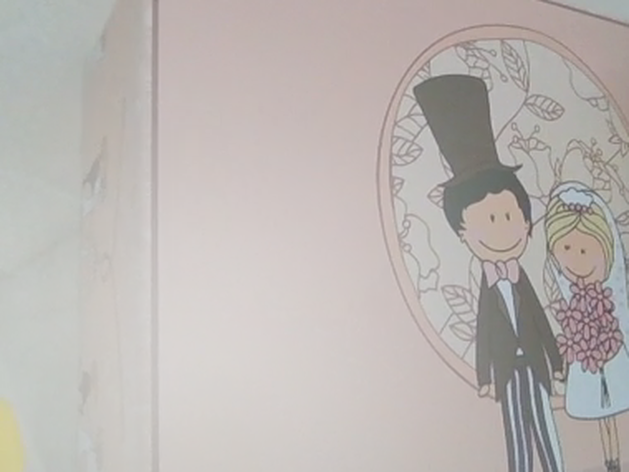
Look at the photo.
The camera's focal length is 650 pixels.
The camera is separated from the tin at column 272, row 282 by 14.7 centimeters.
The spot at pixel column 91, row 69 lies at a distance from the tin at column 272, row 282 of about 10.6 centimeters.
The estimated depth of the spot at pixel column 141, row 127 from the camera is 13.9 centimeters.
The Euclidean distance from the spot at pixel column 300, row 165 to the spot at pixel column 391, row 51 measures 4.6 centimeters.
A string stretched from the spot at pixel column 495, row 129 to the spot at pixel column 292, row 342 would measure 9.1 centimeters.
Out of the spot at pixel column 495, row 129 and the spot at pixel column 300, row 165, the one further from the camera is the spot at pixel column 495, row 129.
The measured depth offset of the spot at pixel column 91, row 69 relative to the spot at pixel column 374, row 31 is 3.1 centimeters.
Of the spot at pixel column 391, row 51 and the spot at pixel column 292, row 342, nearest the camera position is the spot at pixel column 292, row 342.
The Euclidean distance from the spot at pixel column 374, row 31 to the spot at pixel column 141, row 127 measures 7.2 centimeters.
